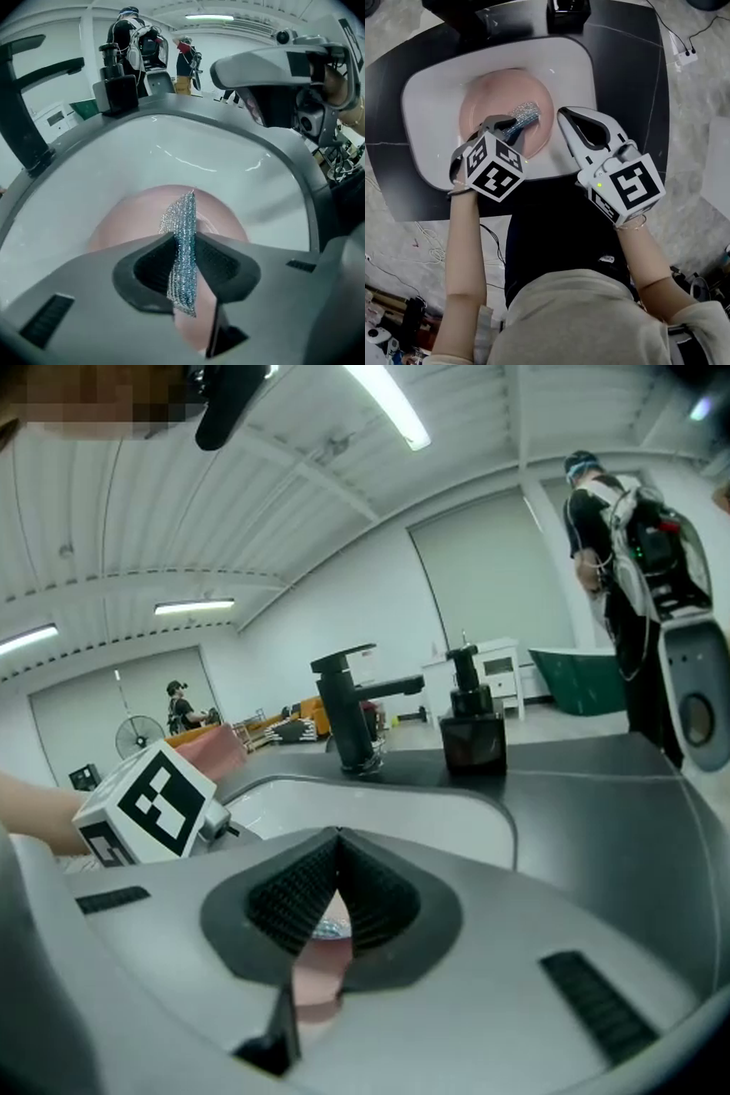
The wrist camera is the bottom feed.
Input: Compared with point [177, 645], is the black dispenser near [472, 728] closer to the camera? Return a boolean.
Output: true
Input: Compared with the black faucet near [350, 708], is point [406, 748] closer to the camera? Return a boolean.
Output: false
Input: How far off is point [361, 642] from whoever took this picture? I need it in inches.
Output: It's about 119.4 inches away.
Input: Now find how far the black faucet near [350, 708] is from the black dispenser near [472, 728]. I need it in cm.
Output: Straight line: 16.1 centimetres.
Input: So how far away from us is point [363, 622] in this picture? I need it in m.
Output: It's about 2.913 metres away.
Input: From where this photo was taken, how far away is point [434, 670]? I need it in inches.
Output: Its depth is about 88.8 inches.
